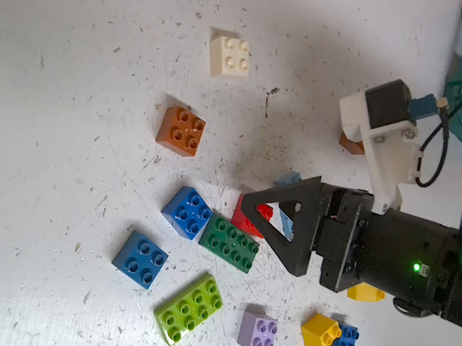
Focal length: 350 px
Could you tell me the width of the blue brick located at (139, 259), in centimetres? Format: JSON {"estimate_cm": 3.6}
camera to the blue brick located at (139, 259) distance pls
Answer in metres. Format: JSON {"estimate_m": 0.286}
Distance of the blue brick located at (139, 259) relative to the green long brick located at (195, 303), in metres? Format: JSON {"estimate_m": 0.072}
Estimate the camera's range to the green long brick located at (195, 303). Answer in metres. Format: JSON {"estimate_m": 0.319}
